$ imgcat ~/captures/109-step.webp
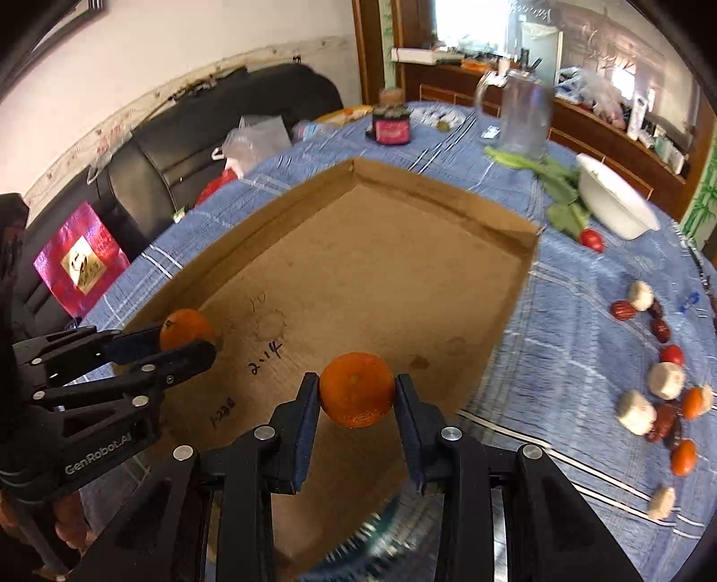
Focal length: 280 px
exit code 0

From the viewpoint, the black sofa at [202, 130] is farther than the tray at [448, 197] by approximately 53.1 cm.
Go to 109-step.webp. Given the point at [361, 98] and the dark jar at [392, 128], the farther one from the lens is the point at [361, 98].
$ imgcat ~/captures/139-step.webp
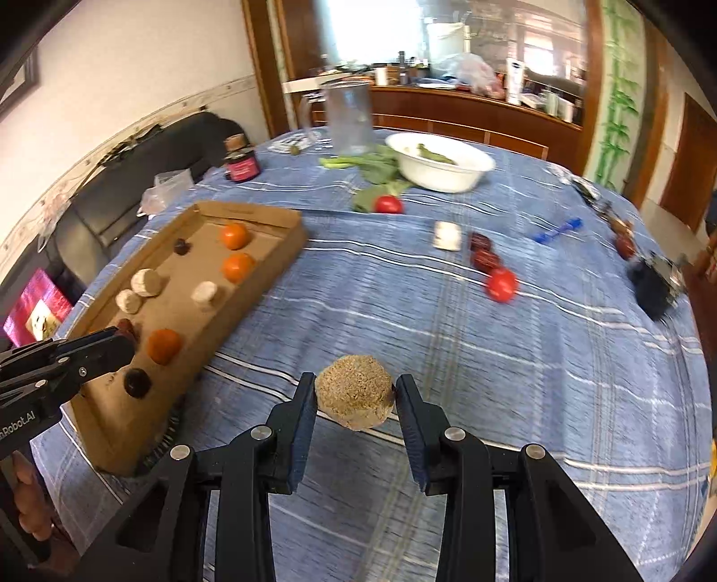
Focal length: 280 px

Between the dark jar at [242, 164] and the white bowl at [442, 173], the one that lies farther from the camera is the dark jar.
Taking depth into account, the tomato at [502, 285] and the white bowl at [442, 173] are 17.8 cm apart.
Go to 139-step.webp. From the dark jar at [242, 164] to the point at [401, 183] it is 28.4 cm.
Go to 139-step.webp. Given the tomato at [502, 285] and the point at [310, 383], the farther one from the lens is the tomato at [502, 285].
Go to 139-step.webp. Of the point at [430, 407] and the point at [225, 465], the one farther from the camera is the point at [430, 407].
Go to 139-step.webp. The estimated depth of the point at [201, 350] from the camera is 19.3 cm.
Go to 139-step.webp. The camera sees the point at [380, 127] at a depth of 85.4 cm.
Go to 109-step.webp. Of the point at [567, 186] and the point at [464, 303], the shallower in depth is the point at [464, 303].
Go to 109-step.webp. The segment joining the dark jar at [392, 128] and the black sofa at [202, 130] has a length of 85.8 cm.
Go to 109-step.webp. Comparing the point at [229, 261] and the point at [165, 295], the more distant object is the point at [229, 261].
